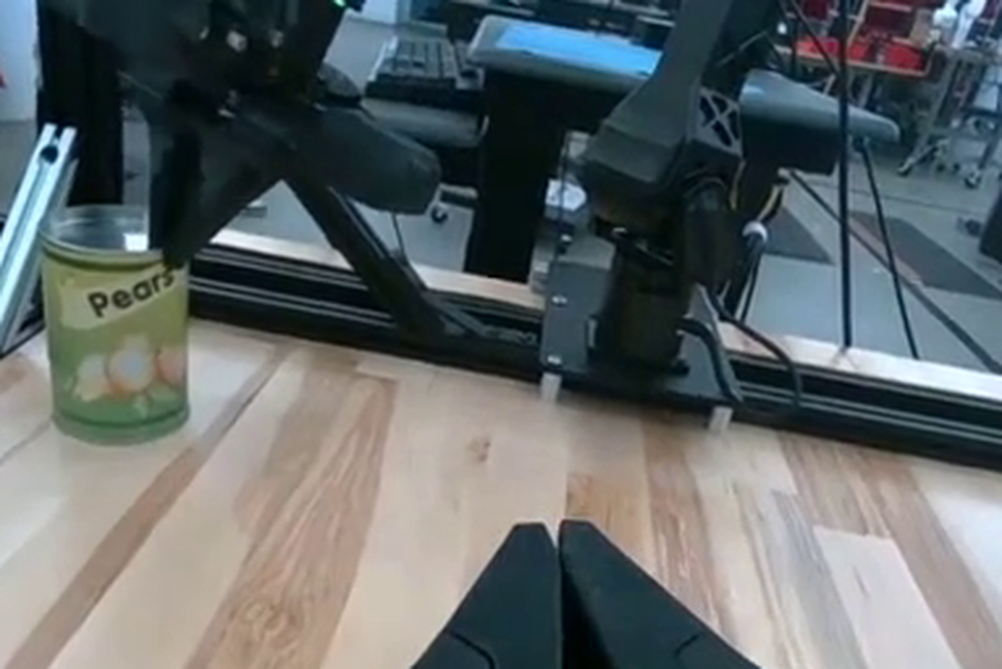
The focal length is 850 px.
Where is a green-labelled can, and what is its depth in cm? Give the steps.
Pixel: (116, 297)
Edge pixels: (115, 205), (115, 442)
Size in pixels = 442 - 205 = 237 px
Actual size ~ 11.6 cm
Depth = focal length * actual size / size in pixels = 850 * 11.6 / 237 = 41.6 cm
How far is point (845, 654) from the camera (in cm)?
36.5
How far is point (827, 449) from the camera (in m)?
0.53
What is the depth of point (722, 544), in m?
0.42
